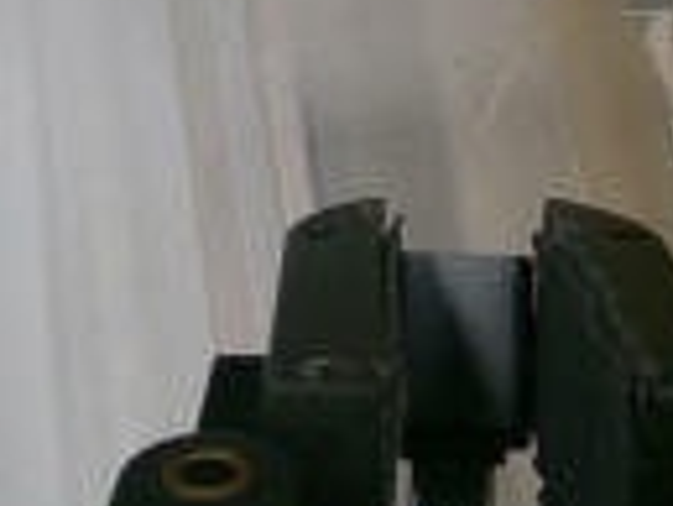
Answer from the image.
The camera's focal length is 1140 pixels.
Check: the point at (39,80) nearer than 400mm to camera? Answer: yep
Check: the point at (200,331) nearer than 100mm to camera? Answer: nope
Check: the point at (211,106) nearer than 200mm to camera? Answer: yep
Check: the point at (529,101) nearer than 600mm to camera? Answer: yep
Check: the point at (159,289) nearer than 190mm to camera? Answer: nope
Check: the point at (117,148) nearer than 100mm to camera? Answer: nope
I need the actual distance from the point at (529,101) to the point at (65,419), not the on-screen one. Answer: 133mm
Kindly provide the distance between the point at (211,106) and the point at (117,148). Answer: 108mm
